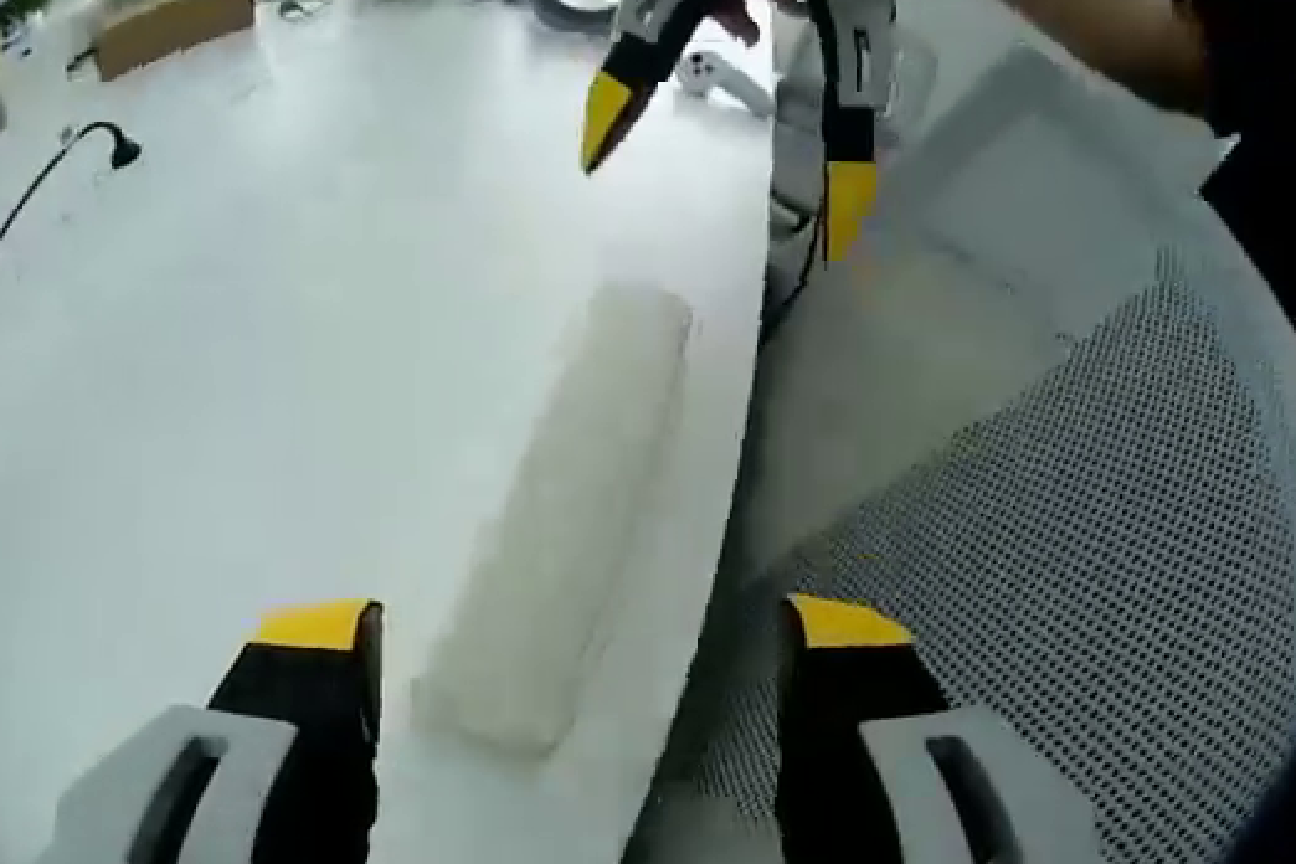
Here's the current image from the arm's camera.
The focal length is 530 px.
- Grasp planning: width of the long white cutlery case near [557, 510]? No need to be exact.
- 59 millimeters
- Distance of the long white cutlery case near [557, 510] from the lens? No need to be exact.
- Roughly 235 millimeters from the viewpoint.
